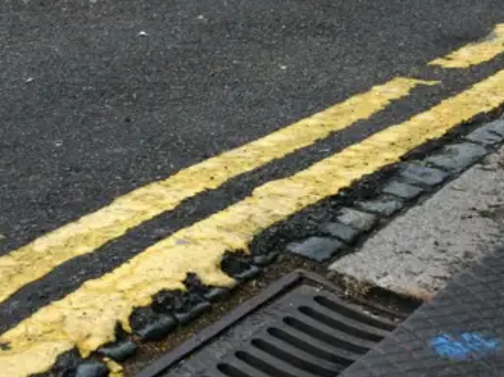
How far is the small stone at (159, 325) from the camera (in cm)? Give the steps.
Edges: (142, 339), (174, 316)
True size ~ 9.3 cm
Apparent size = sqrt((174 - 142)**2 + (339 - 316)**2) = 39 px
Focal length ~ 980 px
Depth = focal length * true size / apparent size = 980 * 9.3 / 39 = 233.7 cm
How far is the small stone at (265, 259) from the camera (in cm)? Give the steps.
Edges: (252, 262), (278, 254)
True size ~ 7.3 cm
Apparent size = sqrt((278 - 252)**2 + (262 - 254)**2) = 27 px
Depth = focal length * true size / apparent size = 980 * 7.3 / 27 = 265.0 cm
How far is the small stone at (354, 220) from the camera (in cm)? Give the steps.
Edges: (339, 212), (375, 223)
True size ~ 11.1 cm
Apparent size = sqrt((375 - 339)**2 + (223 - 212)**2) = 38 px
Depth = focal length * true size / apparent size = 980 * 11.1 / 38 = 286.3 cm
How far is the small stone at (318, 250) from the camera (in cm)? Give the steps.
Edges: (287, 245), (338, 251)
True size ~ 14.1 cm
Apparent size = sqrt((338 - 287)**2 + (251 - 245)**2) = 51 px
Depth = focal length * true size / apparent size = 980 * 14.1 / 51 = 270.9 cm
